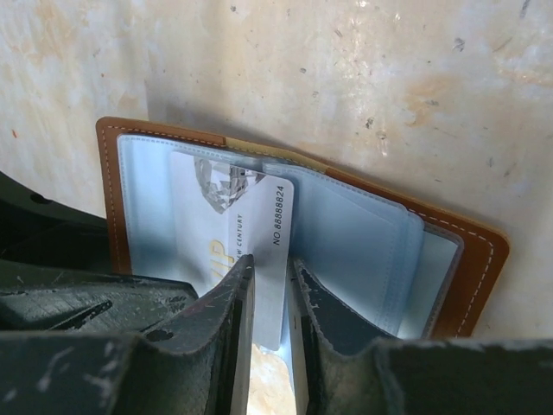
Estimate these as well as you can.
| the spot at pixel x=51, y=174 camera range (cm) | 30.9 |
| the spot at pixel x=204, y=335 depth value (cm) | 7.3 |
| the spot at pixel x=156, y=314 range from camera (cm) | 16.1 |
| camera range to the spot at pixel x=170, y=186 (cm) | 15.4 |
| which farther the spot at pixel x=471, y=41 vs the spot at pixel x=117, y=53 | spot at pixel x=117, y=53 |
